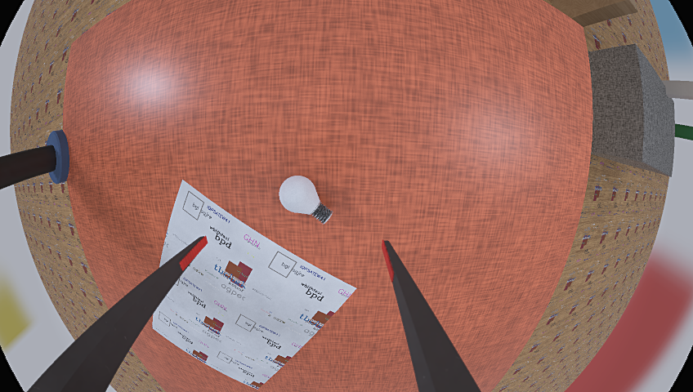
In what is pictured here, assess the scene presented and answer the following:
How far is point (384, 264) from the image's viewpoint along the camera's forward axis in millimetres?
222

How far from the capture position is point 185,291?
23.1cm

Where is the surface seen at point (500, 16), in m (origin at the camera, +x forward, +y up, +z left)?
(0.158, 0.189, -0.162)

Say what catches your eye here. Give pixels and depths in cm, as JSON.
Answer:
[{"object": "bulb", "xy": [303, 198], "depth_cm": 17.4}]

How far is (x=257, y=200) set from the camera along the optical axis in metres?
0.203

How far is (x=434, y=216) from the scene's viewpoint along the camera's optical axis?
0.210 m

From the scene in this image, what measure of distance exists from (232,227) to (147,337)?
349mm

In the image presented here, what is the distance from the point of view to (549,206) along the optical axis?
0.697 ft

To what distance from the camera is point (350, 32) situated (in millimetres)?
167

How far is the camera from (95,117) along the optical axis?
169mm

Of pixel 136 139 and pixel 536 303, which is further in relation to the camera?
pixel 536 303

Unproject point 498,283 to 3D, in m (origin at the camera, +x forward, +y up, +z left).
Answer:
(0.237, -0.110, -0.191)

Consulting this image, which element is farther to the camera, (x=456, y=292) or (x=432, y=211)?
(x=456, y=292)

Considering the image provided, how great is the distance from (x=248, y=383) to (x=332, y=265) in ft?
0.978

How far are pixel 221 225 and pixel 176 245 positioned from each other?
0.073 meters

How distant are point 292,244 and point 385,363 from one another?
0.727 feet

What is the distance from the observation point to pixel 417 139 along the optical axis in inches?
7.56
